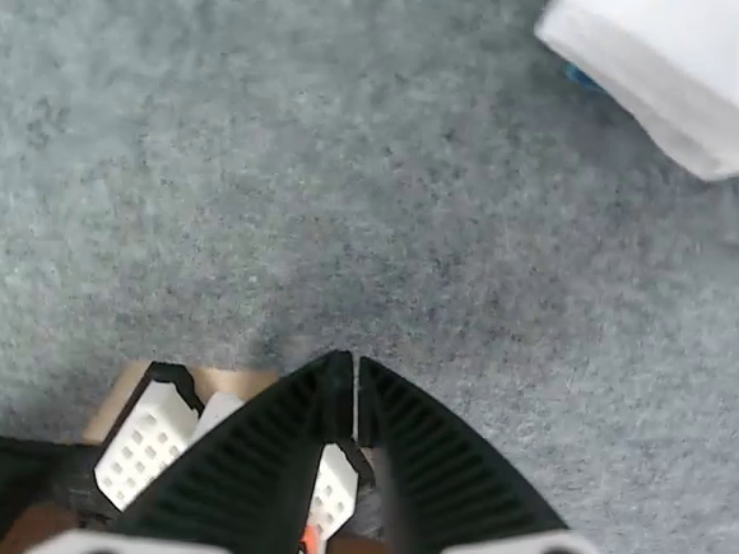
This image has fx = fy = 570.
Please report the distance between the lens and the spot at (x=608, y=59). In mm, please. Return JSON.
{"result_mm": 122}

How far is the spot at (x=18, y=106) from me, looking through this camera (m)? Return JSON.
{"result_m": 0.191}

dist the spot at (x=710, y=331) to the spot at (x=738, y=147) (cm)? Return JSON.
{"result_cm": 10.7}

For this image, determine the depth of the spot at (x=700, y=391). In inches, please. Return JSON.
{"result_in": 8.7}

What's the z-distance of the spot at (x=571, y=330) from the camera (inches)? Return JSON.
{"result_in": 8.3}

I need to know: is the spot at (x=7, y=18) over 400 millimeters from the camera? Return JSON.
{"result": false}

